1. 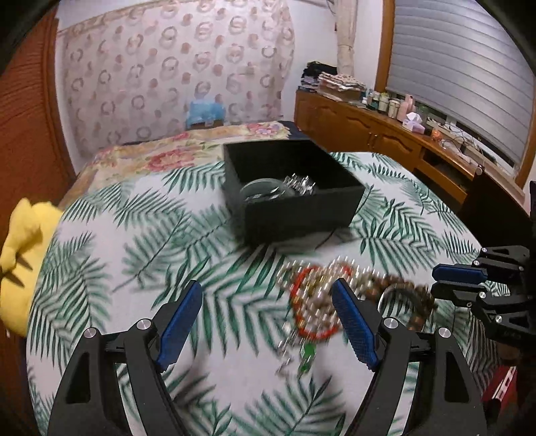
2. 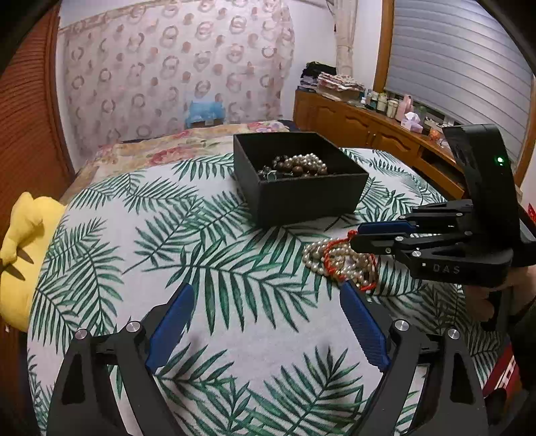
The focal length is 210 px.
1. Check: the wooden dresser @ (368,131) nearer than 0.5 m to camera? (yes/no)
No
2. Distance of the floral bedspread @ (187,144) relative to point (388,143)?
1.291 m
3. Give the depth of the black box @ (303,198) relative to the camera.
0.198 m
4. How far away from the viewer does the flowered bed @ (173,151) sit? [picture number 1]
1.033 m
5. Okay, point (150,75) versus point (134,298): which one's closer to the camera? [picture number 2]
Point (134,298)
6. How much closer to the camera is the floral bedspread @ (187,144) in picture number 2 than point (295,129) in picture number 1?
0.243 m
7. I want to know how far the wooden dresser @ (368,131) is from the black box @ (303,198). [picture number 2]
1.442 m
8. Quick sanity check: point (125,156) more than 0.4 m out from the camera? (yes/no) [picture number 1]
Yes
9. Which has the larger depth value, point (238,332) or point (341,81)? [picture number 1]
Point (341,81)
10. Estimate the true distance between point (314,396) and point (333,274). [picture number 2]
0.105 m
